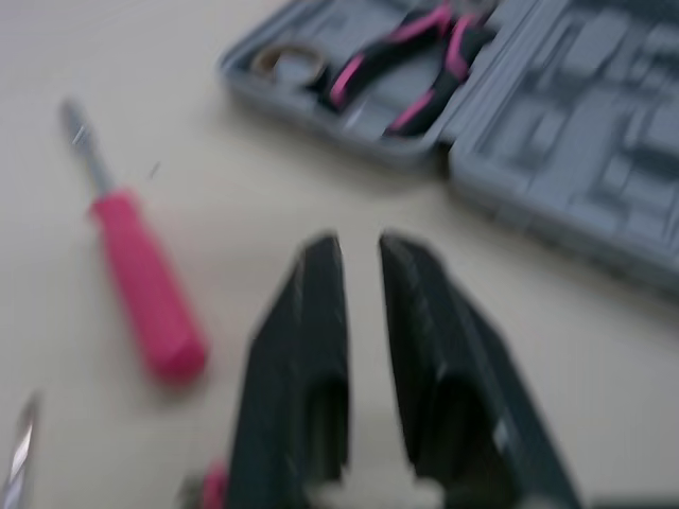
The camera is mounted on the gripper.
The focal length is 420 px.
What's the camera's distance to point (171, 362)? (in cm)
13.5 centimeters
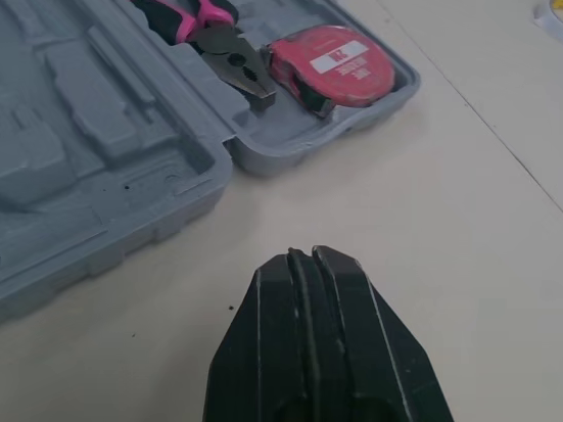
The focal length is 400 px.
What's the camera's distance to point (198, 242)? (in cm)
15.7 centimeters
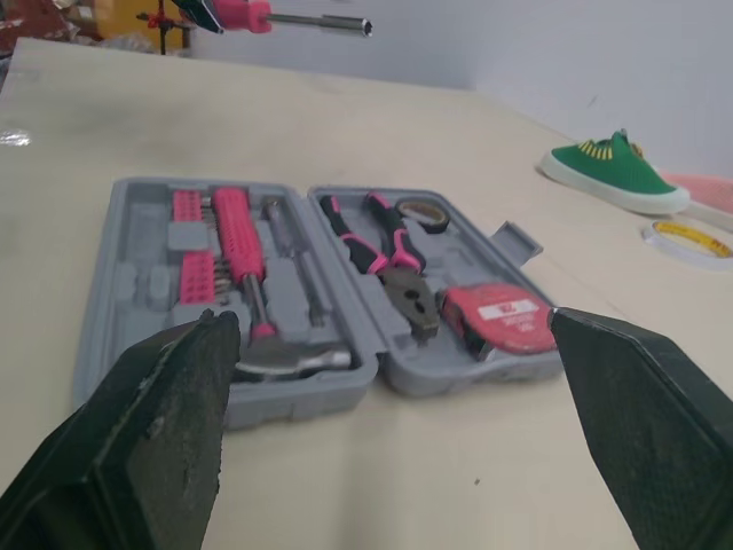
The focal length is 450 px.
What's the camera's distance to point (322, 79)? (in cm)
75.2 centimeters
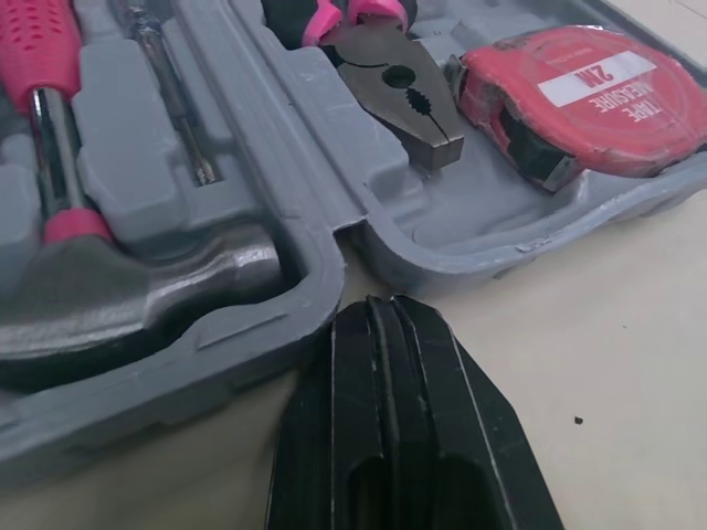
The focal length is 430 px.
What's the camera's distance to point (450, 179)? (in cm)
11.5 centimeters
